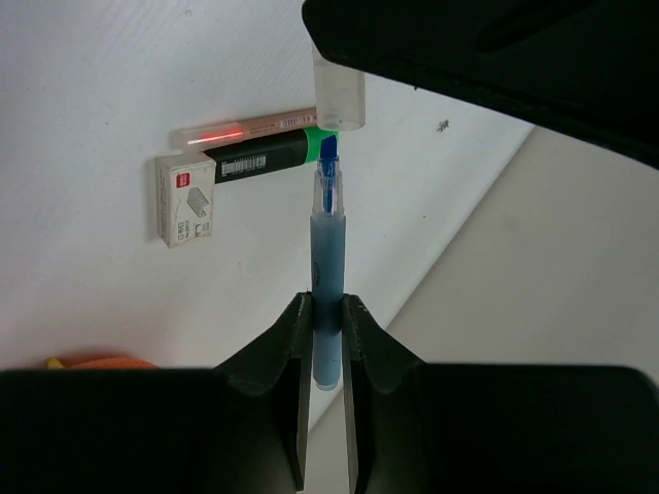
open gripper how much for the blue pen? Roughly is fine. 1cm
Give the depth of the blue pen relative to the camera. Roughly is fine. 12cm
